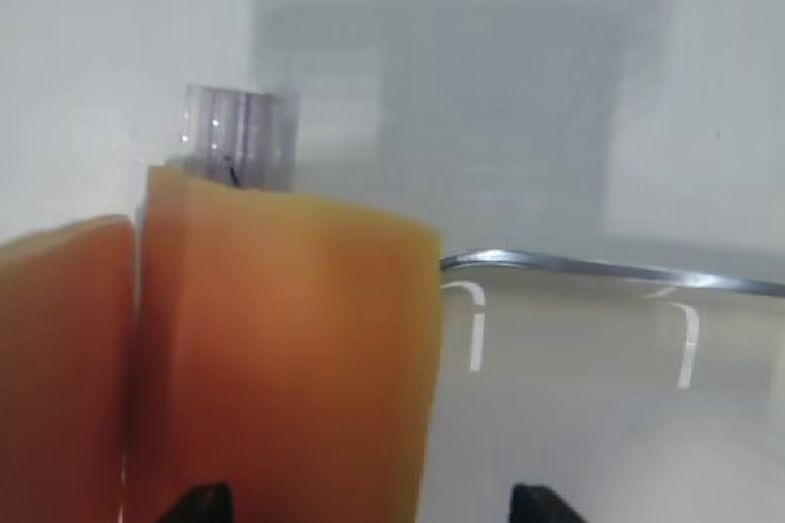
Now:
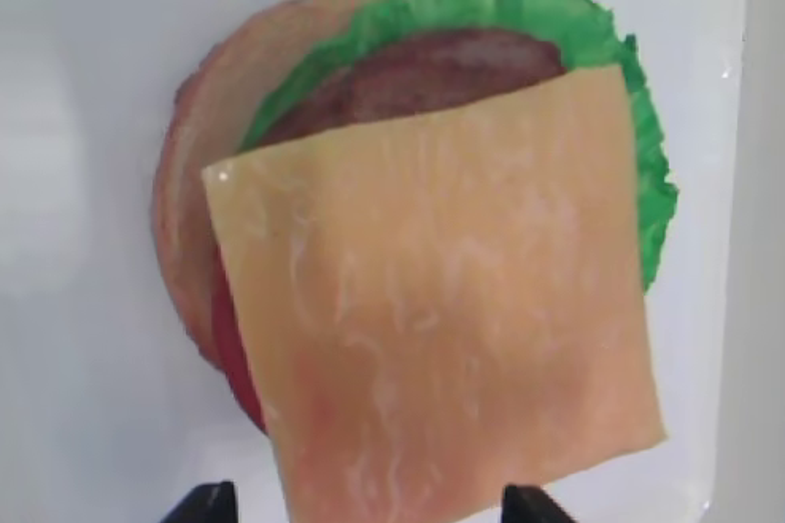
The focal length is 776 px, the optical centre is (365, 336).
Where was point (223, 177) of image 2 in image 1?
out of view
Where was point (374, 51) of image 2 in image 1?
out of view
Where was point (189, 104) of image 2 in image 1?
out of view
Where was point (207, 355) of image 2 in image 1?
out of view
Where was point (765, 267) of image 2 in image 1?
out of view
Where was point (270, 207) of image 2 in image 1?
out of view
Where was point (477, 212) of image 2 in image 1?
out of view
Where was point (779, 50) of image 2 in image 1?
out of view
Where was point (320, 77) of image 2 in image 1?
out of view
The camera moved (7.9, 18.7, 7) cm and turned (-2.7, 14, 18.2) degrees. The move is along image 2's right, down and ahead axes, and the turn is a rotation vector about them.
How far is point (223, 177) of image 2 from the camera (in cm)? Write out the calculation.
In image 1: out of view, so can't triangulate
Depth ≈ 13.5 cm
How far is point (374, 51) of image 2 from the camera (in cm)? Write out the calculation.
In image 1: out of view, so can't triangulate
Depth ≈ 15.7 cm
